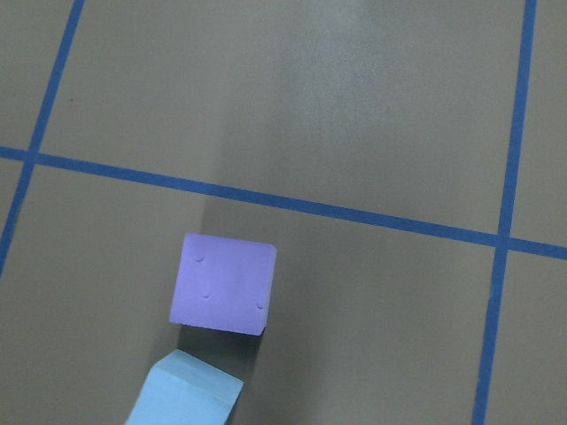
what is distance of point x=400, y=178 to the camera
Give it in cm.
Point x=400, y=178 sits about 35.9 cm away.
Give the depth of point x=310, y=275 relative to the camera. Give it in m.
It's roughly 0.348 m from the lens.
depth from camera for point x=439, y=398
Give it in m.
Estimated at 0.339 m.
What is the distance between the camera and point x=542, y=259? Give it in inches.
It's about 13.9 in away.
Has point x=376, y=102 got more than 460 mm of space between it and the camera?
nope
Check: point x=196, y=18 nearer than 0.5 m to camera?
yep
